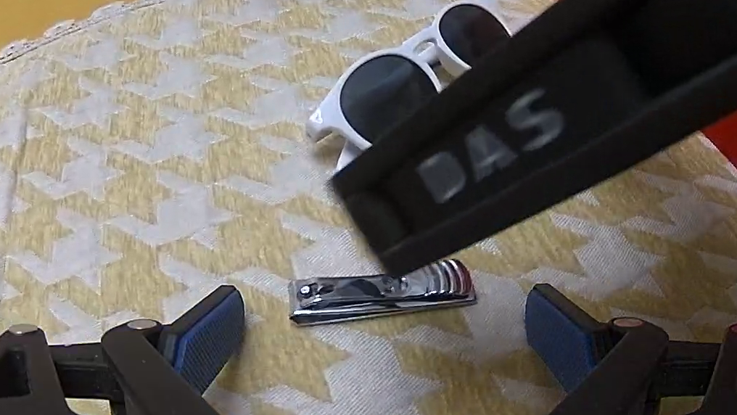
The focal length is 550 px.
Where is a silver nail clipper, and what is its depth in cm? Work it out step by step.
Pixel: (437, 284)
Edge pixels: (290, 304), (472, 279)
Size in the image = √((472 - 290)² + (304 - 279)²) = 184 px
Physical size ≈ 5.7 cm
Distance from the camera = focal length · physical size / size in the image = 550 · 5.7 / 184 = 17.0 cm
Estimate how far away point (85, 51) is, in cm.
27.0
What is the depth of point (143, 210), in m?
0.193
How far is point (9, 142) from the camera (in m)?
0.219
